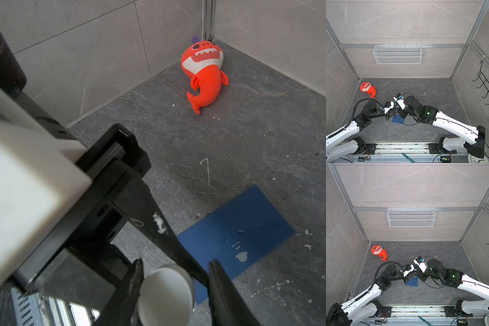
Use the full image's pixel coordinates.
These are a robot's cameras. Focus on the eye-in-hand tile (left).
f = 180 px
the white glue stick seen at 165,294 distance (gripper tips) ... 0.015 m
